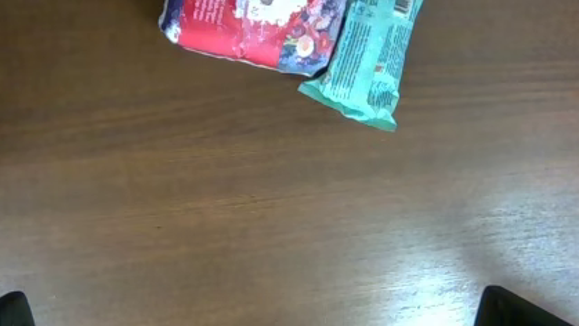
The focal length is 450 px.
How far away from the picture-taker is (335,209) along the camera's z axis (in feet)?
1.366

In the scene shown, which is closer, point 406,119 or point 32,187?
point 32,187

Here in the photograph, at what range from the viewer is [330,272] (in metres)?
0.428

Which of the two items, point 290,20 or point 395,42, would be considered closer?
point 290,20

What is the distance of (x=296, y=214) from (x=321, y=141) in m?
0.070

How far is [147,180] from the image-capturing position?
0.378m

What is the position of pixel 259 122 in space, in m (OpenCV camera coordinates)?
(-0.027, -0.035, 0.388)

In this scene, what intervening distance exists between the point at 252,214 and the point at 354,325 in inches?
6.02

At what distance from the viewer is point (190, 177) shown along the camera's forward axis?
15.16 inches

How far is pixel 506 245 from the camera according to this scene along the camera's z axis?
1.505 ft

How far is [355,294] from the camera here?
0.437m

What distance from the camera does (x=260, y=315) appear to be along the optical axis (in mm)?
421

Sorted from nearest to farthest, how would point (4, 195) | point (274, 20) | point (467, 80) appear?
1. point (274, 20)
2. point (4, 195)
3. point (467, 80)

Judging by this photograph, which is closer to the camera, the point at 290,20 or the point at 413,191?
the point at 290,20

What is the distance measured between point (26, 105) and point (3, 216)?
0.314ft

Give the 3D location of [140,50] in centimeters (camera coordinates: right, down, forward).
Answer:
(-12.2, -9.2, 35.8)

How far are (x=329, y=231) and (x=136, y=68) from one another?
223mm

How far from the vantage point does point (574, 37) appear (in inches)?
16.97

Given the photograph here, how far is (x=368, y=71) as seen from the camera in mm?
357

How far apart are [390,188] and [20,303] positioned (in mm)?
367

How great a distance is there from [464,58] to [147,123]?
0.944 feet

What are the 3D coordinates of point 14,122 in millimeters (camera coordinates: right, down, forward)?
(-224, -33, 349)

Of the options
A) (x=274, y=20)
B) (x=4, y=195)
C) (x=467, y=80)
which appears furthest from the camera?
(x=467, y=80)
